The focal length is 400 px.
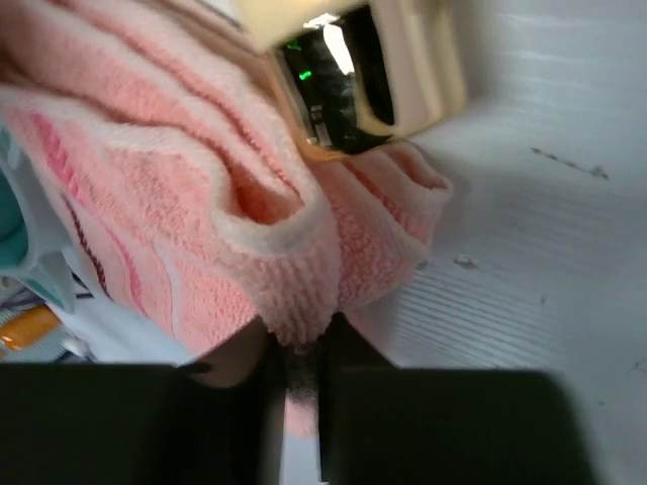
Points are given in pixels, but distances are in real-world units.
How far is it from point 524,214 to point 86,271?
22.4cm

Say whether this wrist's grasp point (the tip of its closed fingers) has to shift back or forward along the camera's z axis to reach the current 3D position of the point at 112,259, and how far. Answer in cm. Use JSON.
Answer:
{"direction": "forward", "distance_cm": 4.7}

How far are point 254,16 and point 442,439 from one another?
0.064 m

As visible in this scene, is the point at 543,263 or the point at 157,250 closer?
the point at 543,263

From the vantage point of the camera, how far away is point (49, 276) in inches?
10.60

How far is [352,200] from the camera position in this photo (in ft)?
0.316

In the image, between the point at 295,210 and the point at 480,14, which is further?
the point at 295,210

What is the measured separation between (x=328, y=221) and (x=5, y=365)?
0.065m

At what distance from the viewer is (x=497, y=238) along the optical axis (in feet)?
0.327

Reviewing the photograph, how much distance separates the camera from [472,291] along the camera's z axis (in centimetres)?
11.6

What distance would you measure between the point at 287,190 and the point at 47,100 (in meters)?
0.096

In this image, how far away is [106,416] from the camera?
31 mm

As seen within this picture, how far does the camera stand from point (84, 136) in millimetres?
129

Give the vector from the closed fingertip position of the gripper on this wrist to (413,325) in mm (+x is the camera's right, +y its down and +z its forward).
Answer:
(39, 11, -7)

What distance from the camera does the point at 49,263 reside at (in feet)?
0.877

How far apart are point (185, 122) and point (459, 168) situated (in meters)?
0.072

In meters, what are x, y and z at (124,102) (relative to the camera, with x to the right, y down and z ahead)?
(-0.059, -0.043, 0.116)

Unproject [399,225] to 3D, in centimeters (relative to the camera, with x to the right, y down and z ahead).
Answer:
(1.9, -0.6, 10.1)

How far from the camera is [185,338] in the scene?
199 millimetres

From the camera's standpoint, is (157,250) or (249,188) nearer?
(249,188)

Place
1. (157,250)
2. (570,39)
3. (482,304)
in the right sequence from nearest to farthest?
(570,39)
(482,304)
(157,250)

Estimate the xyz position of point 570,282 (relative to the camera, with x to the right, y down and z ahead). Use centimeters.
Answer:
(6.0, 0.8, 9.6)

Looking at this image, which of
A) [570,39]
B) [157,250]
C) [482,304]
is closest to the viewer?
[570,39]

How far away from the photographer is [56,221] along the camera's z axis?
0.811ft

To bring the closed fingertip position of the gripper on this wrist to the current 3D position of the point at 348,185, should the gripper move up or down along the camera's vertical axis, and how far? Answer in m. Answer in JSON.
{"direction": "up", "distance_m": 0.032}

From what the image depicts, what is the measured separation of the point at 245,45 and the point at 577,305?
105mm

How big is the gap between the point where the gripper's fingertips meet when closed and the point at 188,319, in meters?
0.070
